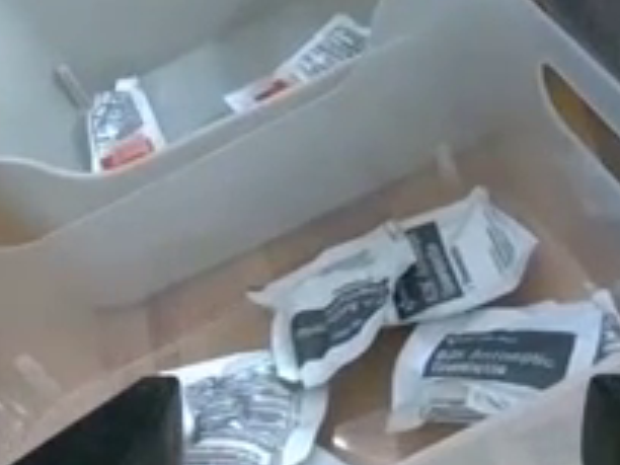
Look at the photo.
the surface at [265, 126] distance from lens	28.3 centimeters
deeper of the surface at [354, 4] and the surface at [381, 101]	the surface at [354, 4]
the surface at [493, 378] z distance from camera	23.6 centimeters
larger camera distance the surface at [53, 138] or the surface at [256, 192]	the surface at [53, 138]
